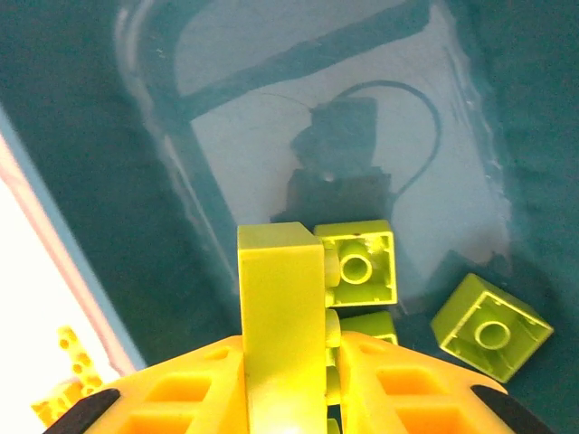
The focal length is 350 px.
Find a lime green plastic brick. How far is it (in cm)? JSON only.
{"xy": [483, 325], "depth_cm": 14.6}
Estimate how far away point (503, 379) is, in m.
0.148
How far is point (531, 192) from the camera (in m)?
0.137
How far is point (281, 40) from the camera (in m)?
0.148
